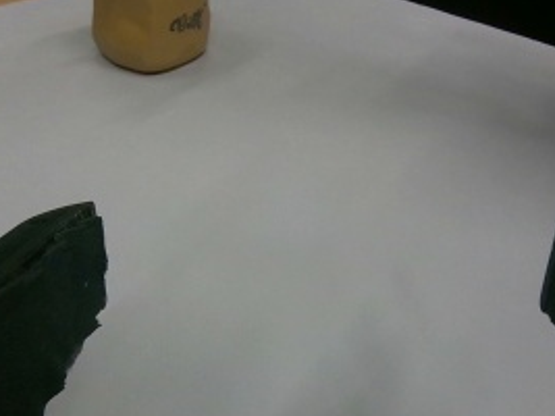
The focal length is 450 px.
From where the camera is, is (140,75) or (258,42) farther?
(258,42)

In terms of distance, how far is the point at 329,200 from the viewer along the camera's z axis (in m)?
0.237

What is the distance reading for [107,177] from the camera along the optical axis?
229mm

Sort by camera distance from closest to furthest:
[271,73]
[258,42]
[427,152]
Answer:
1. [427,152]
2. [271,73]
3. [258,42]

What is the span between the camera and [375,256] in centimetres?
21.2

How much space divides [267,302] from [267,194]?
6.7 centimetres

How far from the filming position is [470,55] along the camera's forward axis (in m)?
0.411

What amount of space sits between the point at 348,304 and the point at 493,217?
11.1cm

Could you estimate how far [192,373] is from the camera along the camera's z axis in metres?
0.159

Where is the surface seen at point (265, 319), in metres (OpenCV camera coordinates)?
(-0.005, 0.044, 0.179)

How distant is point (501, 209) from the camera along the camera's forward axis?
0.252m

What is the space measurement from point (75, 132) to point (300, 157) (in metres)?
0.128

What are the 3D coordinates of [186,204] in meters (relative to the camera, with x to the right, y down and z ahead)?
(-0.045, -0.002, 0.222)

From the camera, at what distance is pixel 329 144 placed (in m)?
0.277

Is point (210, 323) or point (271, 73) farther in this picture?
point (271, 73)

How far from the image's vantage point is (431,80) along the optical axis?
0.362 metres

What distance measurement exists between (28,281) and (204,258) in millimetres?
132

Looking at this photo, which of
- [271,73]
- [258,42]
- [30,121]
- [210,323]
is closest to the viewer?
[210,323]

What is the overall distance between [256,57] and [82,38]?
133mm

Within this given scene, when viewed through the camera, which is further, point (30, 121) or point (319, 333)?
point (30, 121)

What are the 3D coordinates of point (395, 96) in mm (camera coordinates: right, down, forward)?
(88, -83, 335)

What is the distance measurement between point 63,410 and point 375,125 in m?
0.237

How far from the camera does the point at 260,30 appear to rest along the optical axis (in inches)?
15.55
